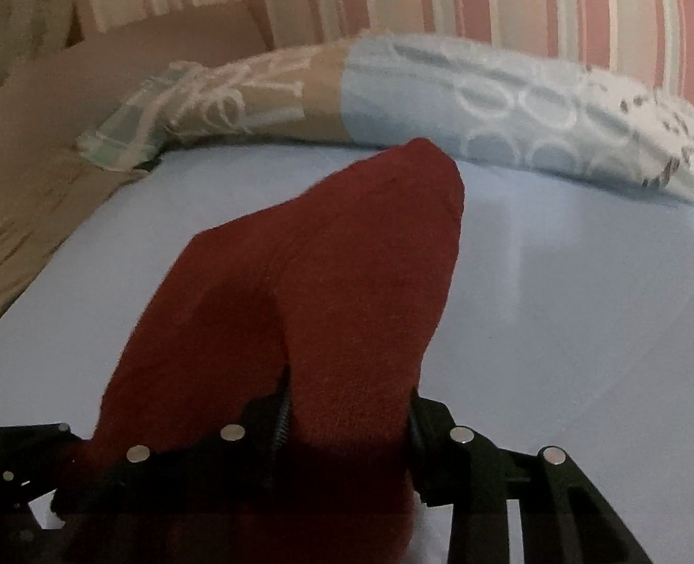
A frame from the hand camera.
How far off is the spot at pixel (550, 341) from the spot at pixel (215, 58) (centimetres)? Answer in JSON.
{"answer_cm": 151.1}

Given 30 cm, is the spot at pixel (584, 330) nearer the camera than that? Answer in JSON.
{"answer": true}

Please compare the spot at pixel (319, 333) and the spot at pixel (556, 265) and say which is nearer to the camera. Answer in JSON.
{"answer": "spot at pixel (319, 333)"}

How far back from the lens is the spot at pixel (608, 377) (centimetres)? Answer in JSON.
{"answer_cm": 17.5}

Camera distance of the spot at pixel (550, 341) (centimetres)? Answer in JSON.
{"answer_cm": 20.8}

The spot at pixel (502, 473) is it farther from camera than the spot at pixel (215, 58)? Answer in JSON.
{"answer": false}

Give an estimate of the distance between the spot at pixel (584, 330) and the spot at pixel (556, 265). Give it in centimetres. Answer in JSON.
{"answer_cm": 7.8}

